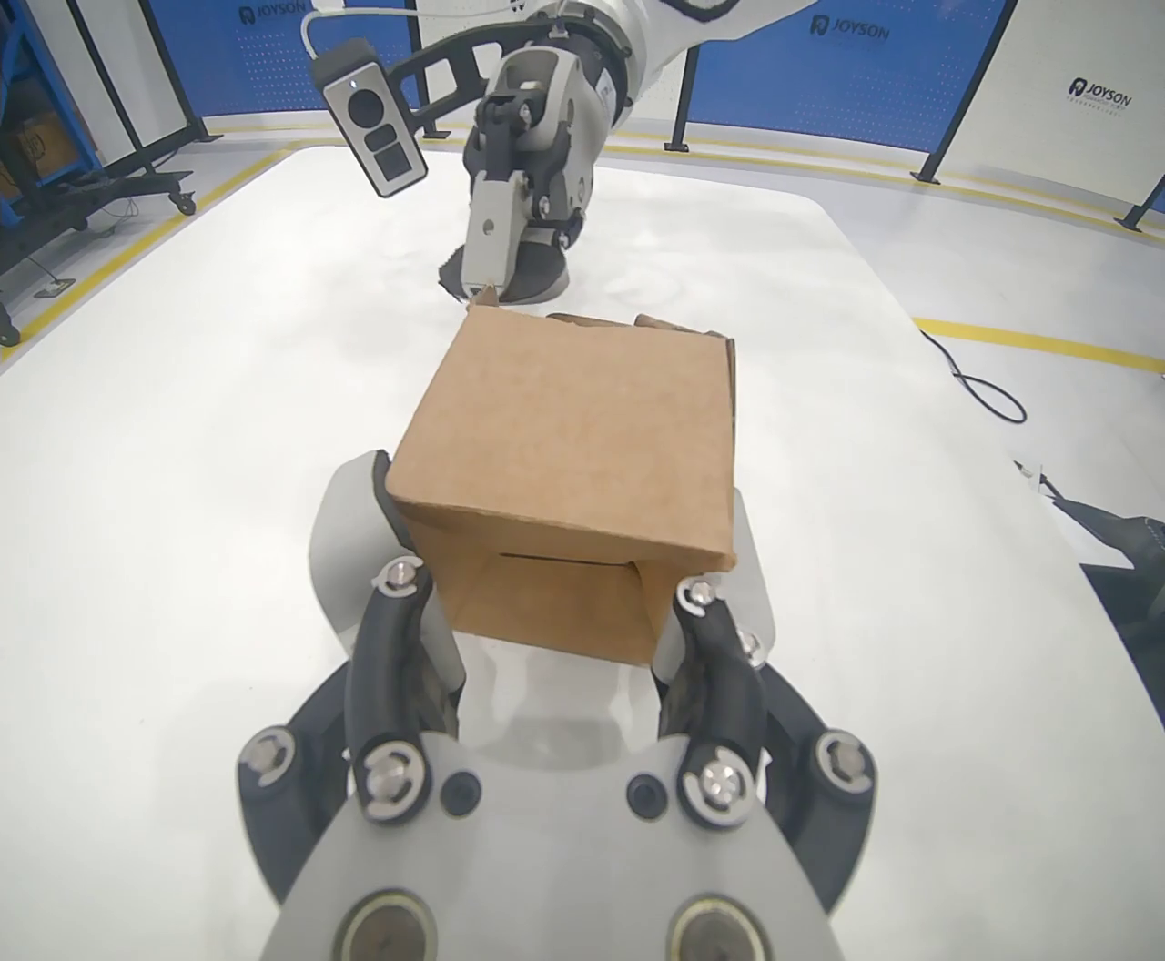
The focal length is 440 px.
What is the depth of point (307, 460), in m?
0.202
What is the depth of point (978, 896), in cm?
11.2
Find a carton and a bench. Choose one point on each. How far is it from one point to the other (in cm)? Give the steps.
Carton: at (573, 429), depth ≈ 11.1 cm
Bench: at (181, 454), depth ≈ 20.0 cm
Offset in the image plane ≈ 18.3 cm
Depth offset = 20.0 − 11.1 = 8.9 cm
Total distance = √(offset in the image plane² + depth offset²) = √(18.3² + 8.9²) = 20.3 cm
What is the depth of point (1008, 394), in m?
1.200
